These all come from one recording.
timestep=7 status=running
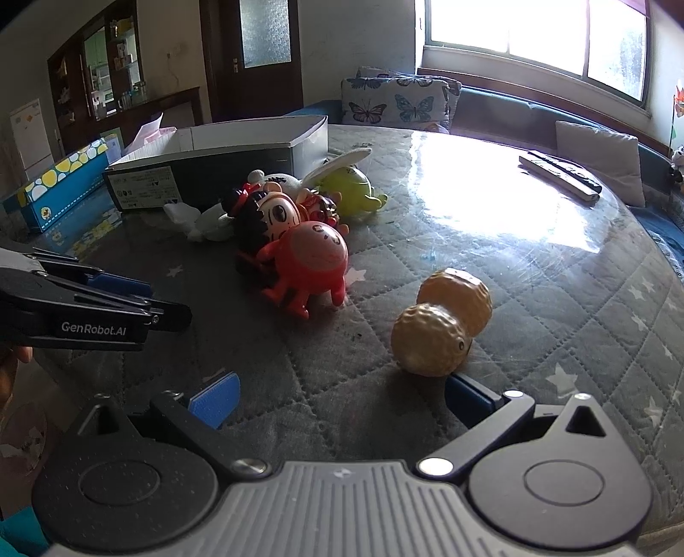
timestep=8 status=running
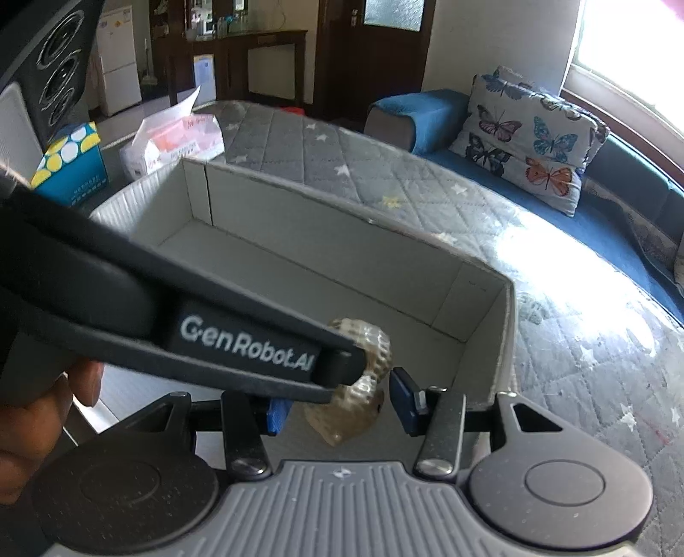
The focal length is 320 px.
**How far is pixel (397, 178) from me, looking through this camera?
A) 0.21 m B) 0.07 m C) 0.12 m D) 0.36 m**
D

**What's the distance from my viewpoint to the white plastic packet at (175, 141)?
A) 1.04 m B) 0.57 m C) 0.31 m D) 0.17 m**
C

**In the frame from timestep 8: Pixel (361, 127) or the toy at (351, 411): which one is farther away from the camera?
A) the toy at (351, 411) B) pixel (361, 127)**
B

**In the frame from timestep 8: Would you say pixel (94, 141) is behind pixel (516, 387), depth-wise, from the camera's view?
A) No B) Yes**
B

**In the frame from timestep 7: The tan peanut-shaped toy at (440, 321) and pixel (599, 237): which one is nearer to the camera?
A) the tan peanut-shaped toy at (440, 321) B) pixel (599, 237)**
A

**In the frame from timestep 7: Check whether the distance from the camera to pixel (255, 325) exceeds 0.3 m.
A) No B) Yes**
A

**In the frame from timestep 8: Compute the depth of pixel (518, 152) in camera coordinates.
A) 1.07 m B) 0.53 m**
A

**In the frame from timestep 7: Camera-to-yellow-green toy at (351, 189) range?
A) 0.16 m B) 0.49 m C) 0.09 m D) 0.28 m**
D

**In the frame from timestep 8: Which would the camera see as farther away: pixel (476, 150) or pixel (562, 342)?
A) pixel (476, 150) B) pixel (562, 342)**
A

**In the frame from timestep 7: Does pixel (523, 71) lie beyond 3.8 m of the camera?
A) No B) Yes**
A

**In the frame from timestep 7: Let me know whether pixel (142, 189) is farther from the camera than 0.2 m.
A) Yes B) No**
A

